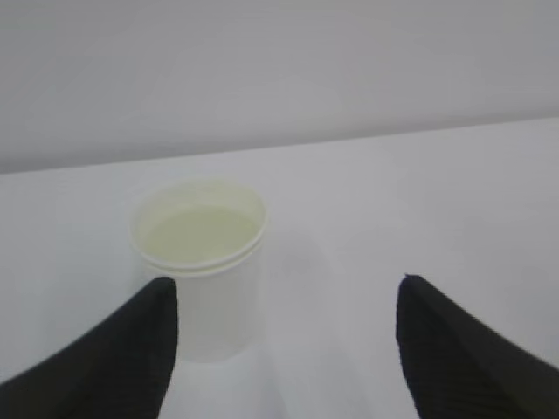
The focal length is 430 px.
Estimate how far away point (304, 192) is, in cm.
38.3
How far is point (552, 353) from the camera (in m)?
0.253
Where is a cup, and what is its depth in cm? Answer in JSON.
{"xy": [196, 231], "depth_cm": 22.9}
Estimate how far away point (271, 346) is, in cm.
25.4
